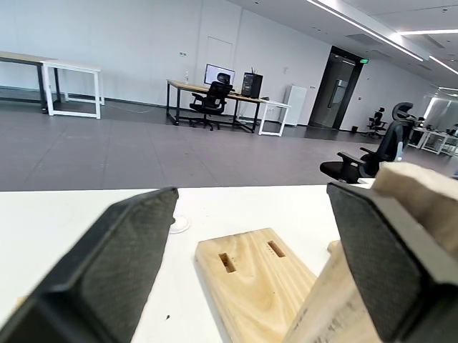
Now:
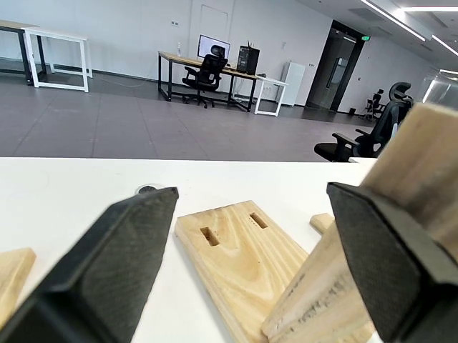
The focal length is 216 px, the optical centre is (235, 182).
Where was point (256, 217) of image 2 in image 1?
[274, 245]
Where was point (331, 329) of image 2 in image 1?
out of view
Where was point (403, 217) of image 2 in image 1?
on the gripper
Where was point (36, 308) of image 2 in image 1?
on the gripper
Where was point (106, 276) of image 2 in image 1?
on the gripper
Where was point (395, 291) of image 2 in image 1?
on the gripper
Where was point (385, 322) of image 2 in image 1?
on the gripper
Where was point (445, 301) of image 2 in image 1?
on the gripper
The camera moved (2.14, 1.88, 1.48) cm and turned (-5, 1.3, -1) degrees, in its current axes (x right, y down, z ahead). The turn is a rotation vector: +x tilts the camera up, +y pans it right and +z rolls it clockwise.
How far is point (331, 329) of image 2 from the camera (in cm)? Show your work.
Same point in image 1: out of view, so can't triangulate
Estimated depth: about 13.0 cm
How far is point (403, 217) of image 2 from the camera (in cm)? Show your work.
Same point in image 1: it moves with the camera, so can't triangulate
Estimated depth: about 6.2 cm
